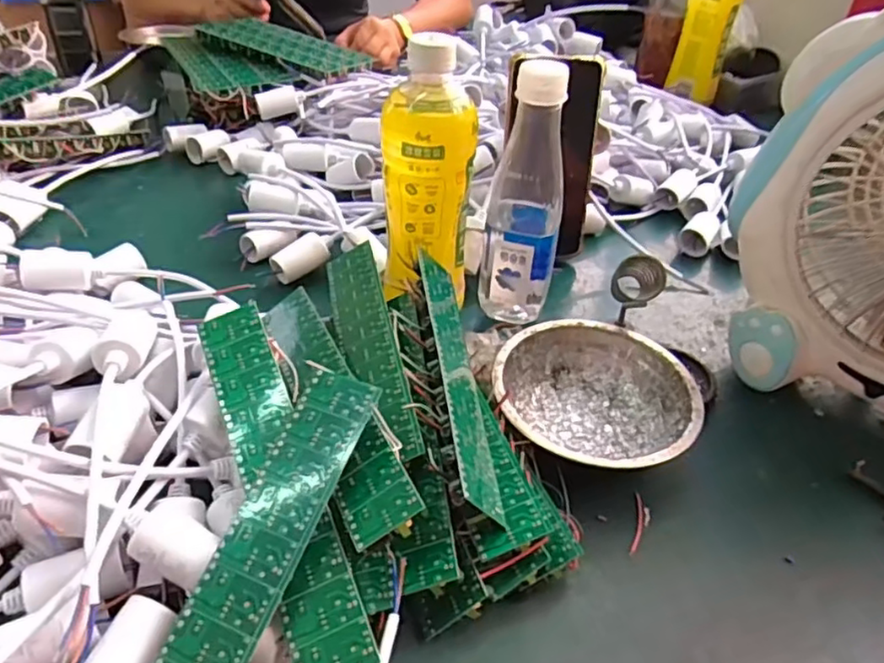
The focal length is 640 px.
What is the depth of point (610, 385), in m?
0.391
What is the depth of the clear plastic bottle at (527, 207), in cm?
46.8
